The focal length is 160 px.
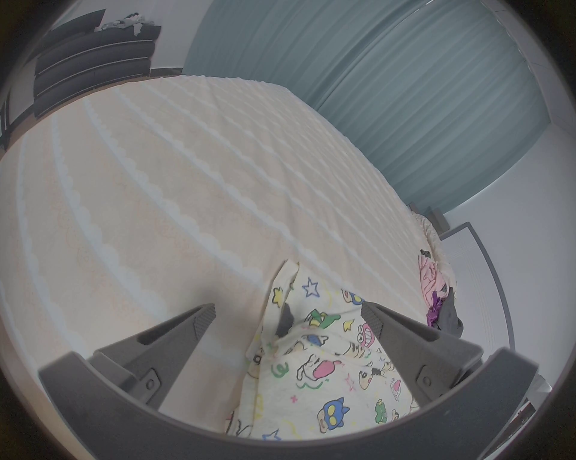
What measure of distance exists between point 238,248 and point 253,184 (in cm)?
10.7

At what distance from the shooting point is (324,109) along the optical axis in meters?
1.090

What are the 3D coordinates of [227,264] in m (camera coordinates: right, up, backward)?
(-0.060, -0.035, -0.149)

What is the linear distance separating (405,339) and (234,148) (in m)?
0.303

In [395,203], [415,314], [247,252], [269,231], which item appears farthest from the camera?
[395,203]

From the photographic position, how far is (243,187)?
0.694ft

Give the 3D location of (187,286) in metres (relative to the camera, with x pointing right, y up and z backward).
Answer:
(-0.088, -0.050, -0.119)

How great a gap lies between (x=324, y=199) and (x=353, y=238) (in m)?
0.103

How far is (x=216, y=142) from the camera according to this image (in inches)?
8.86

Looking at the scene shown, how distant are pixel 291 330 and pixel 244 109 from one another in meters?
0.484

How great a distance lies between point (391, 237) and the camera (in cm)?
46.9

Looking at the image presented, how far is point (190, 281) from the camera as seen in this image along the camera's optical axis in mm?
122

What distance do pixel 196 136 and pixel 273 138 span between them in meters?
0.183

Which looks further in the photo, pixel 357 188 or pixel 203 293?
pixel 357 188

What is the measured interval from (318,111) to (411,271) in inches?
53.07

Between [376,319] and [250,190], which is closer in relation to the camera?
[376,319]

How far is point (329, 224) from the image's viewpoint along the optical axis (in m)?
0.284

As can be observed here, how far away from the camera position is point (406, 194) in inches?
52.86

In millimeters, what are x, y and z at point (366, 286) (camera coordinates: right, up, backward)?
(149, -107, -262)

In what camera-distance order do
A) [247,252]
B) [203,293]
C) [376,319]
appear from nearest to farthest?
[376,319], [203,293], [247,252]

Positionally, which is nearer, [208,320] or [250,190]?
[208,320]

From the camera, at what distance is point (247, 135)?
0.938 feet

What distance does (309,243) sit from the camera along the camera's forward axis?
0.230 metres
